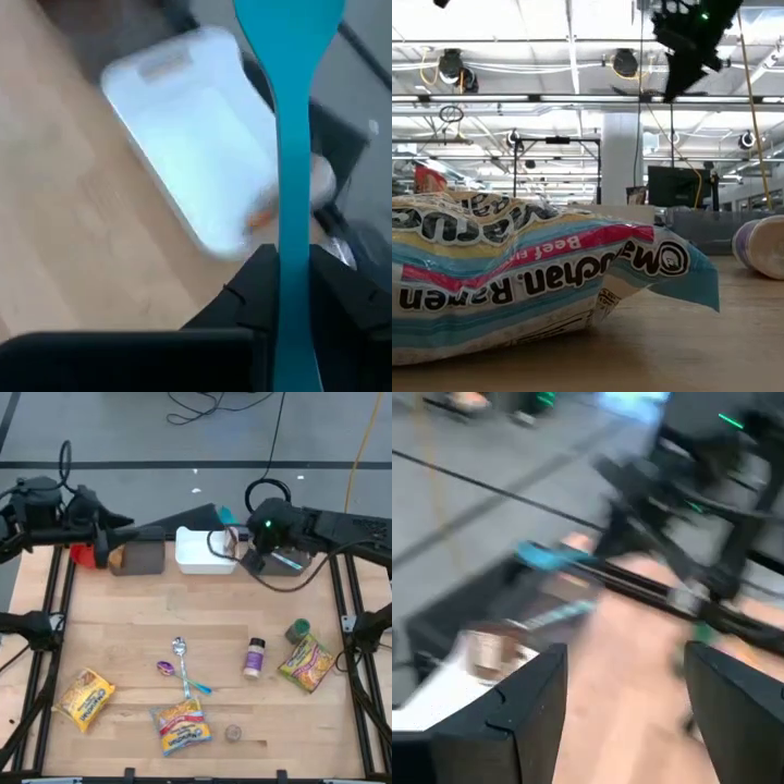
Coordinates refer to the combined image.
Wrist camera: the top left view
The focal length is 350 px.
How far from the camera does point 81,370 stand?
38 mm

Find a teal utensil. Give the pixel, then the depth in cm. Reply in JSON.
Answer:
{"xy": [284, 120], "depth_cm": 9.6}

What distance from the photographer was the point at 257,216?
1.201 feet

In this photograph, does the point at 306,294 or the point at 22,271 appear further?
the point at 22,271

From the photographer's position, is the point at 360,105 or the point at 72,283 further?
the point at 360,105

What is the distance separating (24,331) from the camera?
1.078ft

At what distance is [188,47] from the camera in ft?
1.15

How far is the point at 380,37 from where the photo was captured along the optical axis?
1.62 m

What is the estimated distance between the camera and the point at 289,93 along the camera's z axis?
3.82 inches

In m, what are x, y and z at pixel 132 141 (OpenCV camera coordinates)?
(-0.056, -0.050, 0.335)

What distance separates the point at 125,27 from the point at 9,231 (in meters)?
0.27

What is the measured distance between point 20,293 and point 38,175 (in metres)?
0.11

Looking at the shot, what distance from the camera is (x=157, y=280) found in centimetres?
34.9

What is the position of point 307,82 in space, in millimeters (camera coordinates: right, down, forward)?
(32, -33, 97)

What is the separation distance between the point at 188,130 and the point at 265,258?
32.2 cm

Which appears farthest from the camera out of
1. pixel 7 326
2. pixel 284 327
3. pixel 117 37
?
pixel 117 37

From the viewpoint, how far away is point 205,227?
364 millimetres

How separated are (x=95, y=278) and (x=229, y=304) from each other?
0.988 ft
